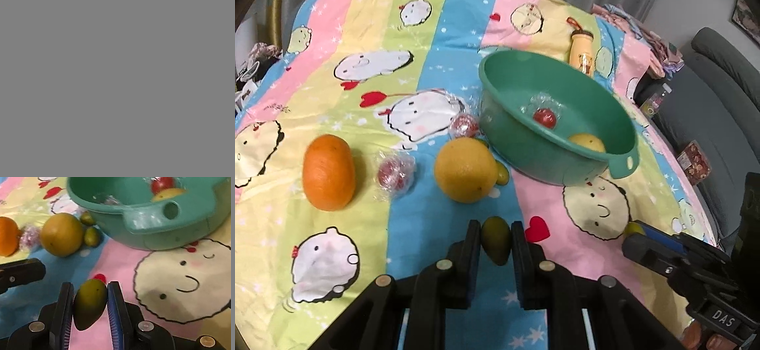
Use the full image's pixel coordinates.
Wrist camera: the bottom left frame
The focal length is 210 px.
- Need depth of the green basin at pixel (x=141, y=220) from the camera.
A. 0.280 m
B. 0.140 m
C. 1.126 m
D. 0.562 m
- B
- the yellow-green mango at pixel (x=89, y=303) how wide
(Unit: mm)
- 18 mm
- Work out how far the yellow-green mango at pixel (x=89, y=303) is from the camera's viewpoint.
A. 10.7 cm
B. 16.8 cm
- A
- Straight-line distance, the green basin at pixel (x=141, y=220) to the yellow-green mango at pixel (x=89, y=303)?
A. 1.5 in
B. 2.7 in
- B
